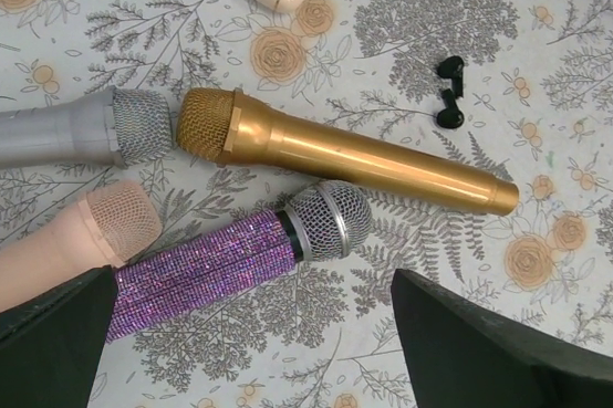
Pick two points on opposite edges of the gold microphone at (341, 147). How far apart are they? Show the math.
Actual size ≈ 21.4 cm
Edge pixels: (179, 117), (495, 177)
Size in the image = √((495 - 179)² + (177 - 117)²) = 322 px
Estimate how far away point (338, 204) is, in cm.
28.2
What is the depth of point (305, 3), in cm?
33.8
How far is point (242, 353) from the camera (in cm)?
31.6
